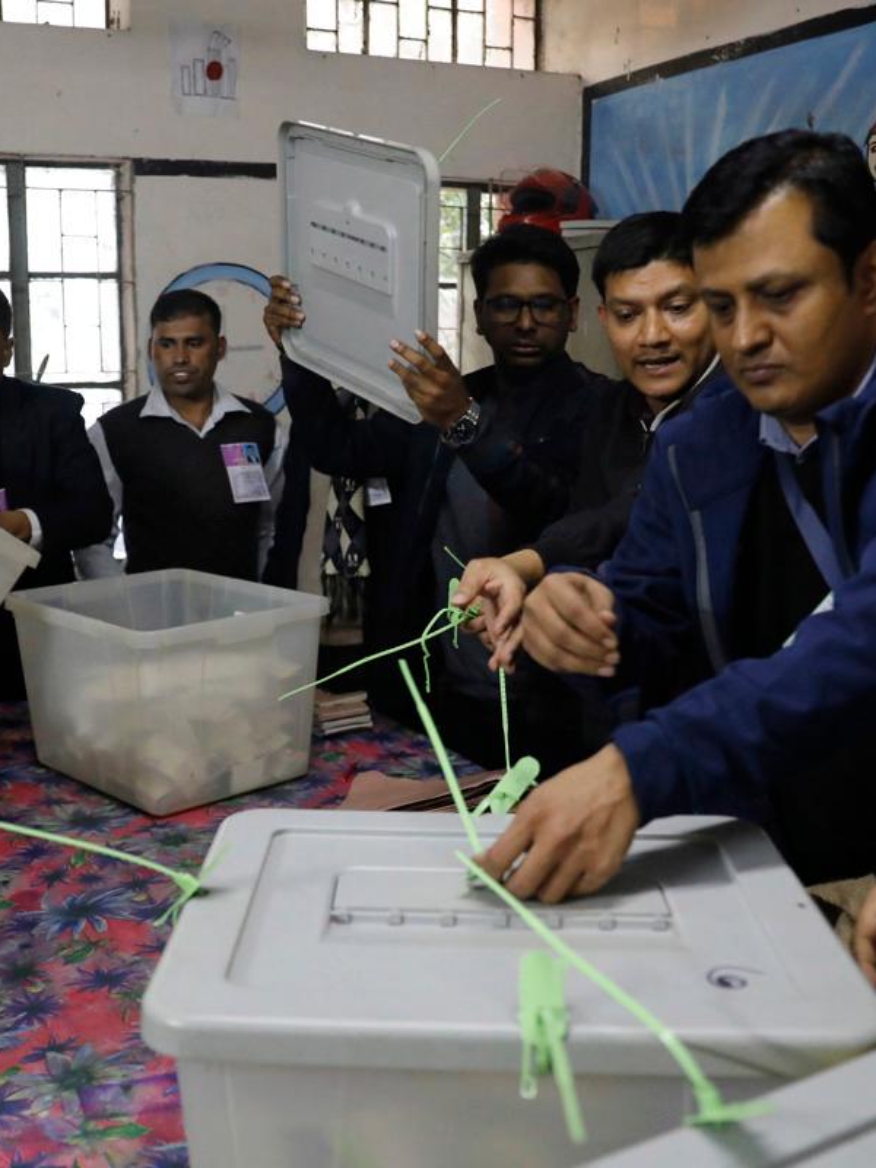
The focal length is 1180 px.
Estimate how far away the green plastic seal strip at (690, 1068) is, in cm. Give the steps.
Edges: (463, 858), (740, 1122)
Real size: about 19.6 cm
Size in pixels = sqrt((740 - 463)^2 + (1122 - 858)^2) = 383 px
Depth = focal length * real size / size in pixels = 1180 * 19.6 / 383 = 60.4 cm
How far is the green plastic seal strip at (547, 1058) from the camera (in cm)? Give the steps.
Edges: (547, 950), (572, 1142)
Real size: about 10.3 cm
Size in pixels = sqrt((572 - 547)^2 + (1142 - 950)^2) = 194 px
Depth = focal length * real size / size in pixels = 1180 * 10.3 / 194 = 62.6 cm
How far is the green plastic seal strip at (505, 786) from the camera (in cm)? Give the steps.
Edges: (535, 758), (481, 815)
Real size: about 6.4 cm
Size in pixels = sqrt((535 - 481)^2 + (815 - 758)^2) = 79 px
Depth = focal length * real size / size in pixels = 1180 * 6.4 / 79 = 95.6 cm
